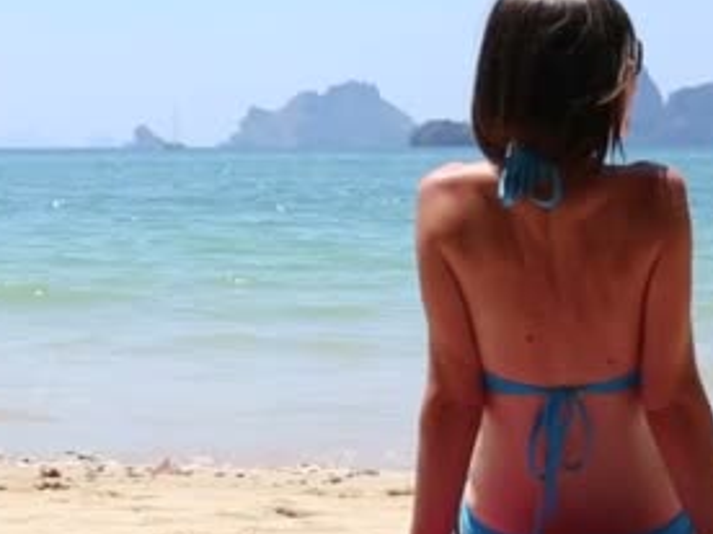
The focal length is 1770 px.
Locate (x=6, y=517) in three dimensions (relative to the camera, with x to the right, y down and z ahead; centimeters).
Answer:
(-104, 74, 519)

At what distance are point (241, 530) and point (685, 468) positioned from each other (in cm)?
190

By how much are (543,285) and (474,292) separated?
14 centimetres

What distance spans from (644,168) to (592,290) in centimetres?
23

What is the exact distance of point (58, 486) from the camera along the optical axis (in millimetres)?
5997

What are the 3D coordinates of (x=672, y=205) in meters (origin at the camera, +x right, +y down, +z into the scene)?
(0.55, -0.11, 3.15)

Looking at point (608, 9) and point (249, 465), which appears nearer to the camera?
point (608, 9)

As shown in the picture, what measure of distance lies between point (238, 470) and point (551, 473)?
343cm

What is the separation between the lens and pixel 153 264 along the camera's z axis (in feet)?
52.0

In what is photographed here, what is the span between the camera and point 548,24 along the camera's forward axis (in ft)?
10.0

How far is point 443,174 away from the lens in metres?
3.25

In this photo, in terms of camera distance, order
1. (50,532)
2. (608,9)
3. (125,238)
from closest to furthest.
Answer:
(608,9)
(50,532)
(125,238)

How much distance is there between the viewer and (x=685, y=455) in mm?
3267

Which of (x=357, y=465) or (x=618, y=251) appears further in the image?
(x=357, y=465)

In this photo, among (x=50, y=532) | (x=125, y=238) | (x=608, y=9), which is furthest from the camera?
(x=125, y=238)

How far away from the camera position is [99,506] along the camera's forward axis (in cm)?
545

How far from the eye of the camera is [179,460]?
22.8 feet

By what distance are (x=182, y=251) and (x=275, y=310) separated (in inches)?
233

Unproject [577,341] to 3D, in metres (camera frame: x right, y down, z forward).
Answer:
(0.40, 0.14, 3.26)

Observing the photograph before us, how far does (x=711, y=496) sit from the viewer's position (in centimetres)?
329

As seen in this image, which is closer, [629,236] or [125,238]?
[629,236]

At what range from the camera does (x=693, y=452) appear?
326 cm

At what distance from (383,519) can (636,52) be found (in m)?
2.42
